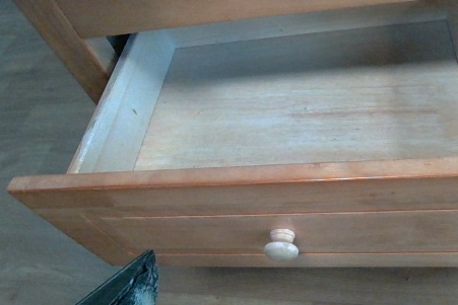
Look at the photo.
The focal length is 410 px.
**Question:** how far r the fingers from the uppermost wide honey-coloured wooden drawer at pixel x=301, y=186
A. 0.210 m B. 0.141 m C. 0.312 m
**Answer:** B

